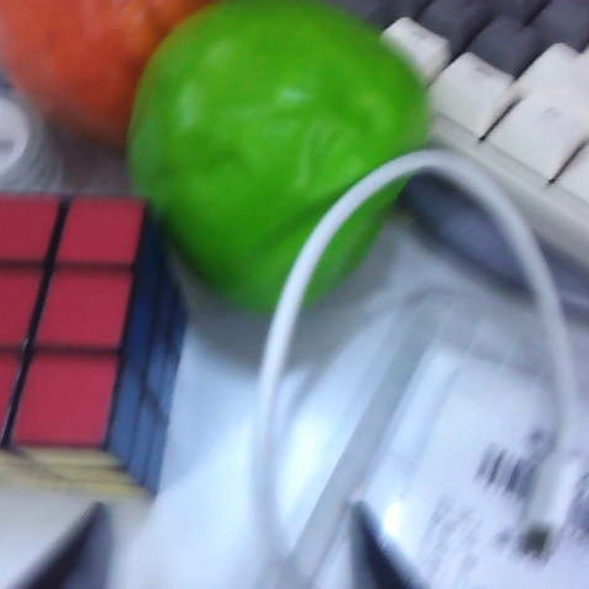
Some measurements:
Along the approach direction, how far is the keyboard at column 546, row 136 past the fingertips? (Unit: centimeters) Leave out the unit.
10.2
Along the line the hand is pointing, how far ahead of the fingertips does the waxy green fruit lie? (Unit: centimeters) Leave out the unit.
5.5
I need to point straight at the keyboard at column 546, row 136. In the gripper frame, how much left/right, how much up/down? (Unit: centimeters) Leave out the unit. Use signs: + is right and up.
(+8.3, +3.5)
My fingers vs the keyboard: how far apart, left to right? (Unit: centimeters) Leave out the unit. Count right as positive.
+8.3
